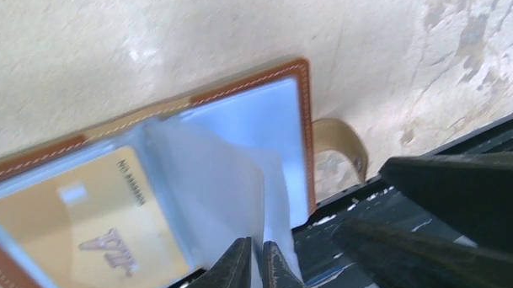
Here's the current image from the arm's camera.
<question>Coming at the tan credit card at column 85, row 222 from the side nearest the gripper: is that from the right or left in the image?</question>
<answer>right</answer>
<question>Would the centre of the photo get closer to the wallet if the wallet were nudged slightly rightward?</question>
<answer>yes</answer>
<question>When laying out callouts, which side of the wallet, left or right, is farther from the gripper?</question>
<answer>left</answer>
